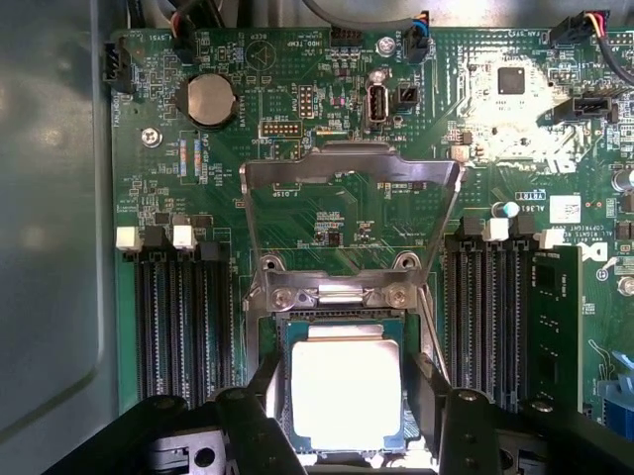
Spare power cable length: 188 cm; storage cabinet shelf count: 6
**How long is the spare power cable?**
The spare power cable is 188 cm long.

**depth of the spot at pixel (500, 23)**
~0.171 m

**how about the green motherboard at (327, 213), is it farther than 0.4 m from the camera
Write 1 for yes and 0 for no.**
0

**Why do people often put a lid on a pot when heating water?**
A lid traps heat and steam, so the water boils sooner and less energy is wasted.

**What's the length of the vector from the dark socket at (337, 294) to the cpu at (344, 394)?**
~0.037 m

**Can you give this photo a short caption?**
Robot gripper working over a computer motherboard

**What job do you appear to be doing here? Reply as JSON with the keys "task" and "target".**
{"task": "installing or removing a processor", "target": "CPU socket"}

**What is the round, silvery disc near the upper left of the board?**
It is a coin cell battery.

